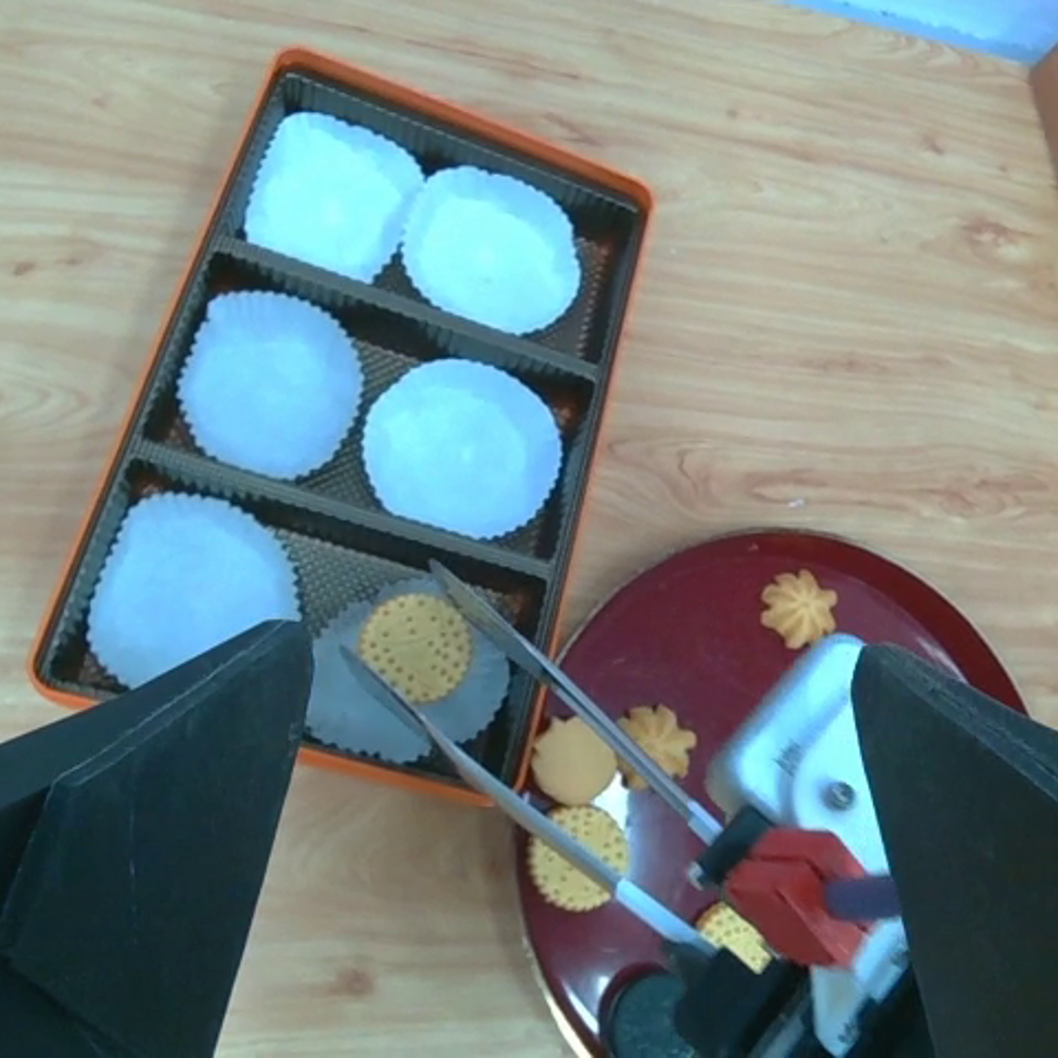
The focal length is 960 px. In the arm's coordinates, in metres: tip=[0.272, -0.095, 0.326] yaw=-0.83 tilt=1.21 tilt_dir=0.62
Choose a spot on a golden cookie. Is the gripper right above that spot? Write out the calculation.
Golden cookie: at (411, 640)
Going straight down, the gripper lands at: (394, 774)
Offset right in the image ≈ 0.006 m
Offset up in the image ≈ 0.061 m
Image right, in the arm's axes = (cos(yaw), sin(yaw)) = (cos(-0.83), sin(-0.83)) = (0.675, -0.738)
Image up, in the arm's axes = (-sin(yaw), cos(yaw)) = (0.738, 0.675)
Move = offset right * image right + offset up * image up = 0.006 * (0.675, -0.738) + 0.061 * (0.738, 0.675) = (0.049, 0.037) m
New position = tip + move = (0.272, -0.095) + (0.049, 0.037) = (0.321, -0.058) m
Distance to move = sqrt(0.049^2 + 0.037^2) = 0.061 m
Lined up (within 0.02 m)? 0.061 >= 0.02, so no
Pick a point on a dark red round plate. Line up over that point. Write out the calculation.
Dark red round plate: at (677, 651)
Going straight down, the gripper lands at: (394, 774)
Offset right in the image ≈ 0.143 m
Offset up in the image ≈ 0.071 m
Image right, in the arm's axes = (cos(yaw), sin(yaw)) = (cos(-0.83), sin(-0.83)) = (0.675, -0.738)
Image up, in the arm's axes = (-sin(yaw), cos(yaw)) = (0.738, 0.675)
Move = offset right * image right + offset up * image up = 0.143 * (0.675, -0.738) + 0.071 * (0.738, 0.675) = (0.149, -0.058) m
New position = tip + move = (0.272, -0.095) + (0.149, -0.058) = (0.421, -0.153) m
Distance to move = sqrt(0.149^2 + (-0.058)^2) = 0.160 m
Lined up before the move (within 0.02 m)? 0.160 >= 0.02, so no
